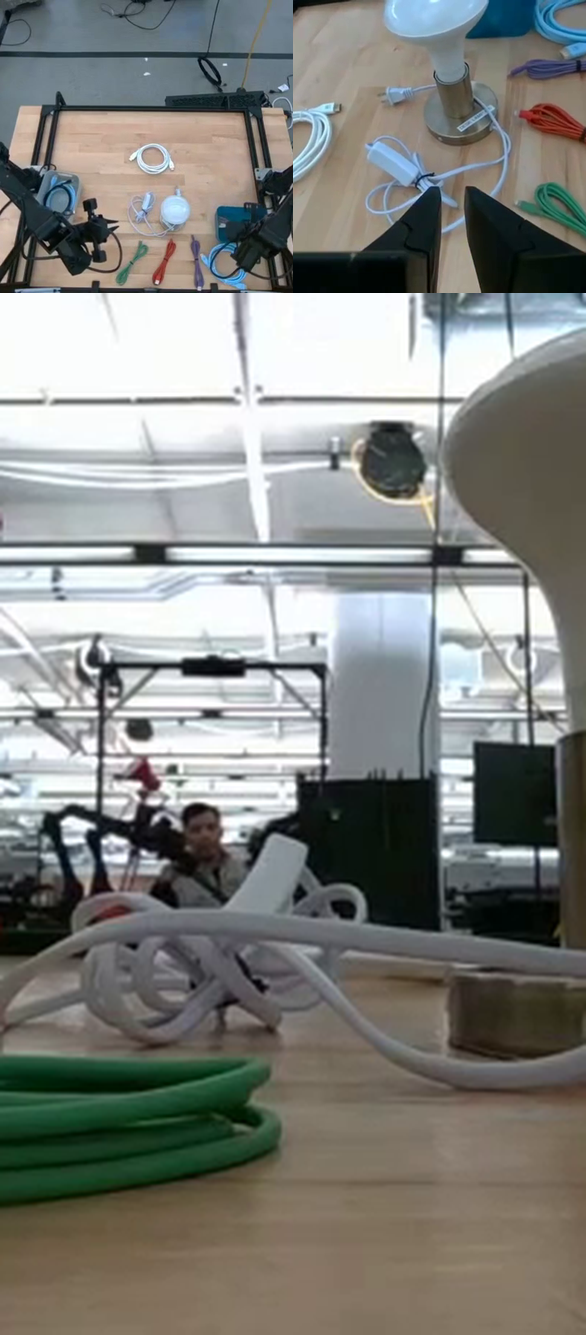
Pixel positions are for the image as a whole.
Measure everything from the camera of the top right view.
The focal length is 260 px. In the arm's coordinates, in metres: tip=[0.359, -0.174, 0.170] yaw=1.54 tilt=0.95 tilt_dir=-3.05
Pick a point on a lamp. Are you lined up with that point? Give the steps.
Lamp: pixel (444, 49)
Where the gripper would land if lowered vertically: (469, 270)
Error right in the image ≈ -0.001 m
Error up in the image ≈ 0.160 m
Image right, in the arm's axes = (cos(yaw), sin(yaw)) = (cos(1.54), sin(1.54)) = (0.031, 1.000)
Image up, in the arm's axes = (-sin(yaw), cos(yaw)) = (-1.000, 0.031)
Move = error right · image right + error up · image up = -0.001 · (0.031, 1.000) + 0.160 · (-1.000, 0.031) = (-0.160, 0.004) m
New position = tip + move = (0.359, -0.174) + (-0.160, 0.004) = (0.199, -0.170) m
Distance to move = √((-0.160)² + 0.004²) = 0.160 m
Lined up (within 0.02 m)? 0.160 ≥ 0.02, so no
